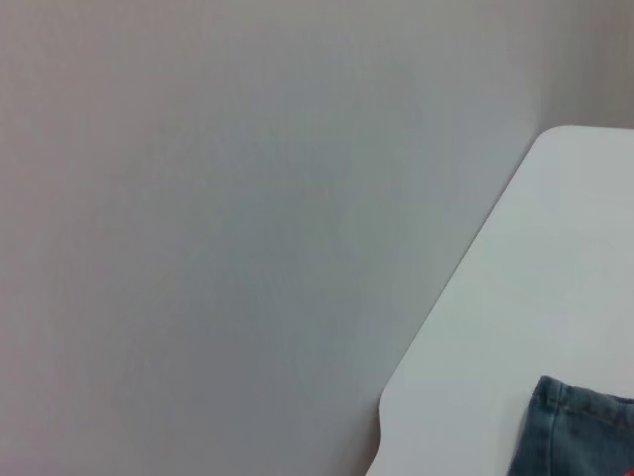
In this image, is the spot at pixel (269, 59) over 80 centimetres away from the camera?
no
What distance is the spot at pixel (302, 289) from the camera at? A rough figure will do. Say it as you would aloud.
forty-six centimetres
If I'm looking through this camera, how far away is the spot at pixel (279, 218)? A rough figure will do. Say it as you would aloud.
forty-three centimetres
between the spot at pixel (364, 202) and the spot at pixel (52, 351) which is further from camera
the spot at pixel (364, 202)
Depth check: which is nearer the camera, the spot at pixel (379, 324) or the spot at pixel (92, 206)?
the spot at pixel (92, 206)
